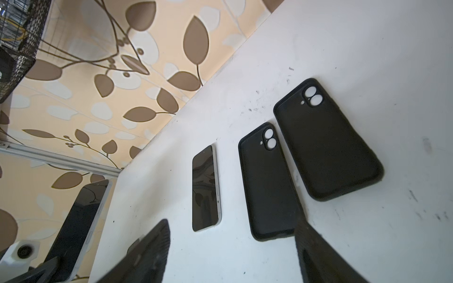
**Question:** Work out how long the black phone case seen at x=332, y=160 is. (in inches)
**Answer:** Approximately 6.0 in.

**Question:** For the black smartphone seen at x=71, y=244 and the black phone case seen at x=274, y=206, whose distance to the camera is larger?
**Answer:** The black smartphone.

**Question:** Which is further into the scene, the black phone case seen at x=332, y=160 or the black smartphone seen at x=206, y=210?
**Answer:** The black smartphone.

